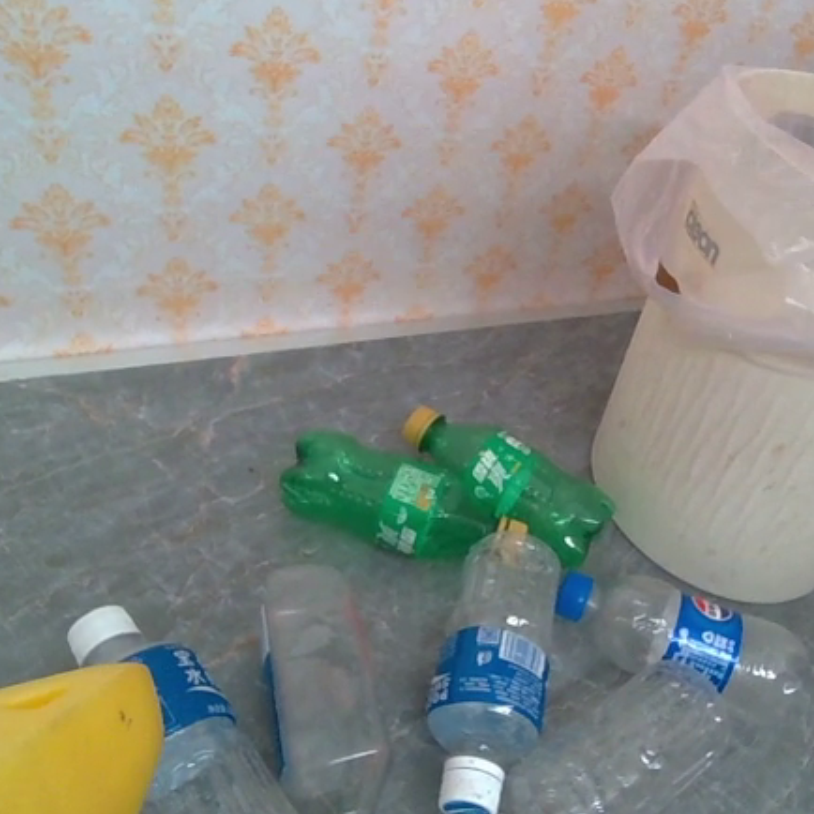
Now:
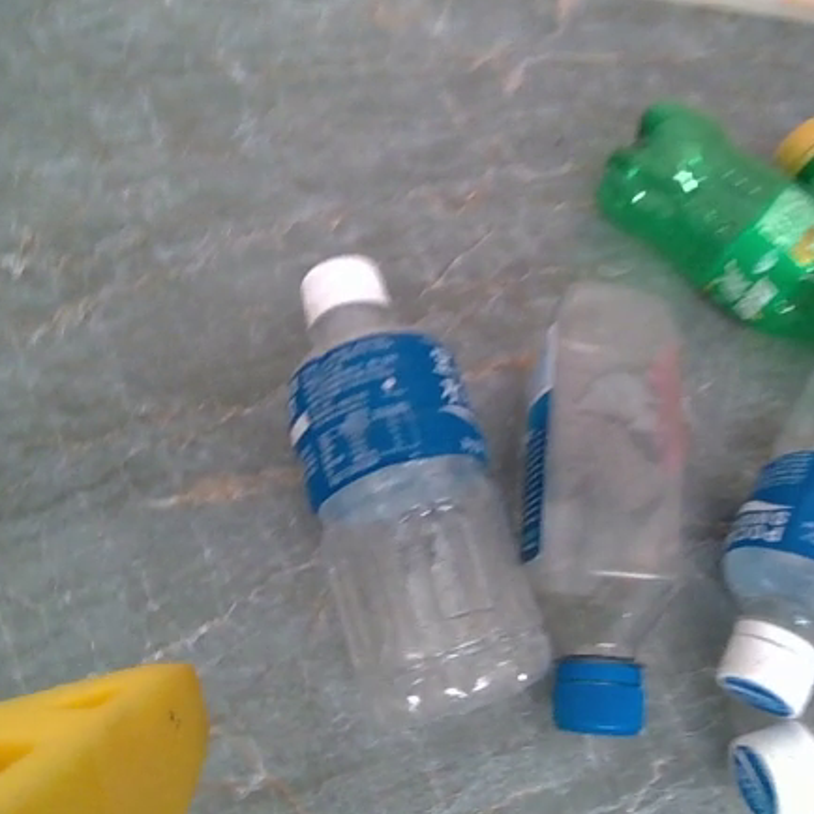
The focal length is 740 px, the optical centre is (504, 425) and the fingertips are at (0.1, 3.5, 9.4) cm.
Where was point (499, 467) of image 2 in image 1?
[254, 718]
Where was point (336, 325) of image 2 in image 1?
[100, 658]
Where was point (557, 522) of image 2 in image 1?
[294, 738]
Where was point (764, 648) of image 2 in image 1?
[466, 774]
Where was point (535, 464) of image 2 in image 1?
[272, 706]
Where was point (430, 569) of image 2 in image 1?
[199, 802]
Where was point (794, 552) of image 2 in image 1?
[461, 701]
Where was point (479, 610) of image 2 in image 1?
out of view
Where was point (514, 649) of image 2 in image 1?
out of view
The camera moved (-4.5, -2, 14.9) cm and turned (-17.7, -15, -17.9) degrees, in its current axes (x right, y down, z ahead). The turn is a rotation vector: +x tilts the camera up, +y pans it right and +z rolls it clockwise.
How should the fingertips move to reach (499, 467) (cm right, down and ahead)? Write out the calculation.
Same point in image 1: (254, 718)
Lens distortion: small
Corrected for the turn = (254, 718) rotated by (17.7, 15, 17.9) degrees = (428, 417)
Disparity in x = 428 − 499 = -71 px
Pixels from centre = 428 − 504 = -76 px
Depth = (focal length × move right − pixels from centre × move ahead) ÷ disparity = (740 × (-4.5) − (-76) × 14.9) ÷ (-71) = (-3330 − (-1132.4)) ÷ (-71) = -2197.6 ÷ (-71) = 31.0 cm
Right of the camera = (x − centre x) × depth ÷ focal length = (499 − 504) × 31.0 ÷ 740 = -0.2 cm
Down from the camera = (y − centre y) × depth ÷ focal length = (467 − 425) × 31.0 ÷ 740 = 1.8 cm
Offset = (right, down, depth) − fingertips = (-0.2, 1.8, 31.0) − (0.1, 3.5, 9.4) = (-0.3, -1.7, 21.6) cm
Between the fingers? no
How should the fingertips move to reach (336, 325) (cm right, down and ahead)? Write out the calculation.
Same point in image 1: (100, 658)
Lens distortion: small, but the point shifts too little to triangulate reliably
Estimated depth ≈ 25.9 cm
Right of the camera = (x − centre x) × depth ÷ focal length = (336 − 504) × 25.9 ÷ 740 = -5.9 cm
Down from the camera = (y − centre y) × depth ÷ focal length = (325 − 425) × 25.9 ÷ 740 = -3.5 cm
Offset = (right, down, depth) − fingertips = (-5.9, -3.5, 25.9) − (0.1, 3.5, 9.4) = (-6.0, -7.0, 16.5) cm
Between the fingers? no
